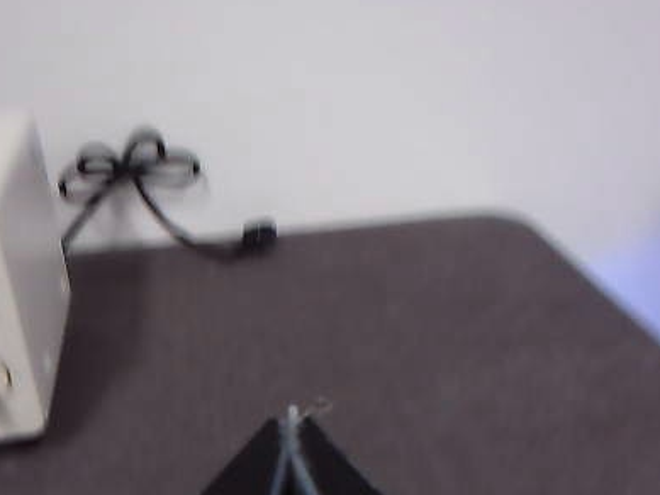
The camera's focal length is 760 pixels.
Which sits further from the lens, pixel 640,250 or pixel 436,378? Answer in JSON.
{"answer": "pixel 640,250"}
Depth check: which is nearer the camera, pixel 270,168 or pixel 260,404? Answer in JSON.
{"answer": "pixel 260,404"}
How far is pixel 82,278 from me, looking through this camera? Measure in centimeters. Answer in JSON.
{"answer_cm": 78.7}
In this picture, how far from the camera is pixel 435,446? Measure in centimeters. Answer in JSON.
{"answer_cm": 55.3}
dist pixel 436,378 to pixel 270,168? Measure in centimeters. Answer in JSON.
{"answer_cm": 35.0}
